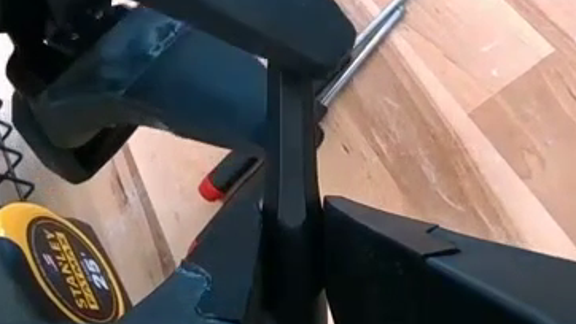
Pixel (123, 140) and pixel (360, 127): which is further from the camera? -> Pixel (360, 127) is further.
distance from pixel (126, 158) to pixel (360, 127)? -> It comes to 0.165 m.
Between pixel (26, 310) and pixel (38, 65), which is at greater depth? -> I'd go with pixel (26, 310).
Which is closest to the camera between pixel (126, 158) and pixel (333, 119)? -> Pretty sure it's pixel (333, 119).
